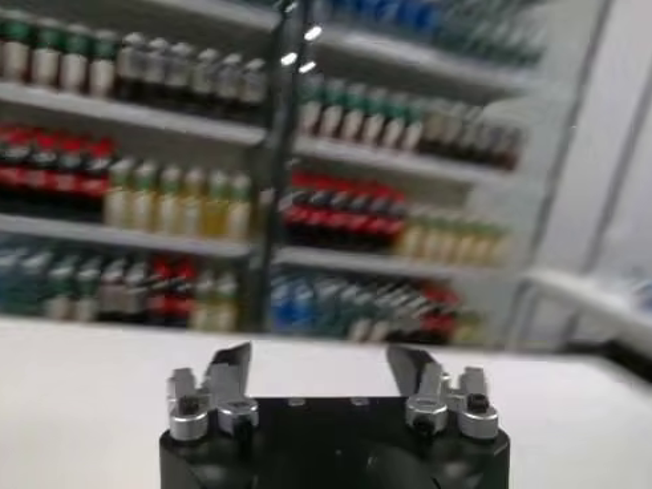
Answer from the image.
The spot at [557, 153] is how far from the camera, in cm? Maybe 155.4 cm.
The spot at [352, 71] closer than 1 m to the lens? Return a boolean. False
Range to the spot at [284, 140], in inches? About 48.9 in.
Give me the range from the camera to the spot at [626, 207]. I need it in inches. 102.5 in, roughly.
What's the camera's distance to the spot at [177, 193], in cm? It's 131.2 cm away.
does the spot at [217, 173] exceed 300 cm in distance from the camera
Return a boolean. False
